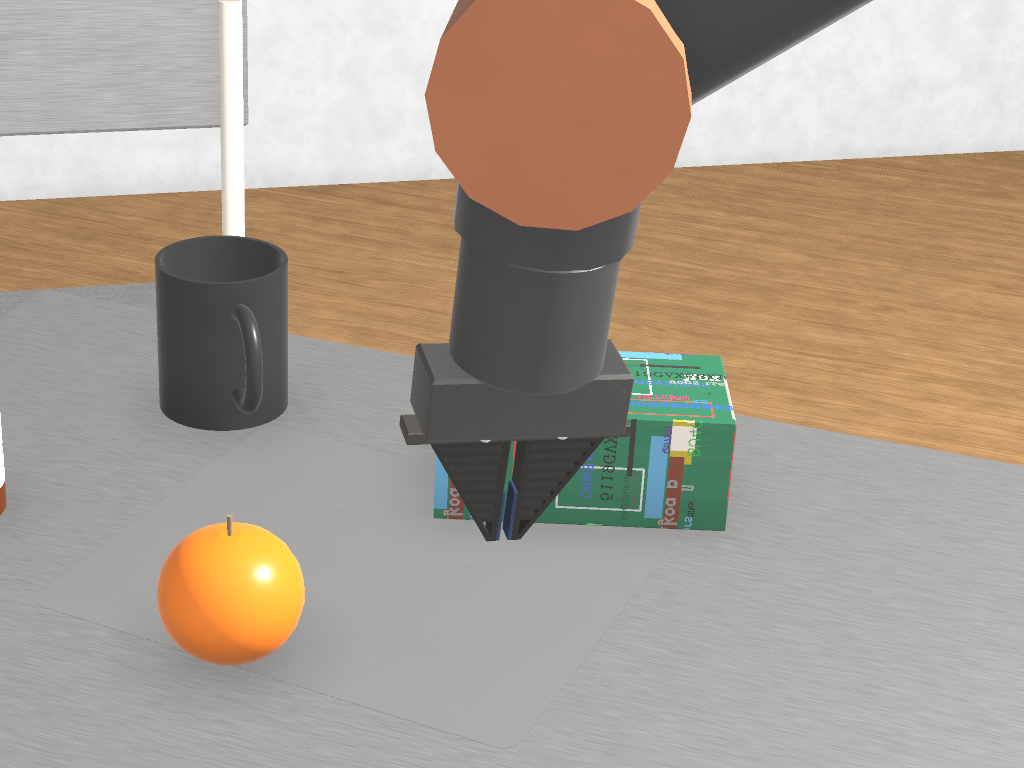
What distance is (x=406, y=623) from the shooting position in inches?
37.55

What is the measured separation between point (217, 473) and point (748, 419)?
1.088 feet

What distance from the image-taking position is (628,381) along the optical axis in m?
0.803

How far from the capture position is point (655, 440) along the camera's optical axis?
1030mm

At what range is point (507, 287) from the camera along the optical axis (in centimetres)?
75.3

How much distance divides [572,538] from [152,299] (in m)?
1.404

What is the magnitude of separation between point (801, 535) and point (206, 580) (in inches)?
13.76

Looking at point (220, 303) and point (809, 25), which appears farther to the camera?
point (220, 303)

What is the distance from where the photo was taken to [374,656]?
92.6 centimetres

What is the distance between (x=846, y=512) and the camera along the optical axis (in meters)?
1.082

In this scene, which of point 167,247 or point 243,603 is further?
point 167,247

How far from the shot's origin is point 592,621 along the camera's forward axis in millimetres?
964

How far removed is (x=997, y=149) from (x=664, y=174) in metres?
4.062

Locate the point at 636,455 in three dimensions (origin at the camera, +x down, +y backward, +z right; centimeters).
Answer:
(3.9, -103.4, 6.8)

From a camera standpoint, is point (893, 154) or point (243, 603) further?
point (893, 154)

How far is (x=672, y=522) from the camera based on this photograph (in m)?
1.052

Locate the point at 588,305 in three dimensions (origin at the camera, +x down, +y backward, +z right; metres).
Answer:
(-0.031, -0.762, 0.031)

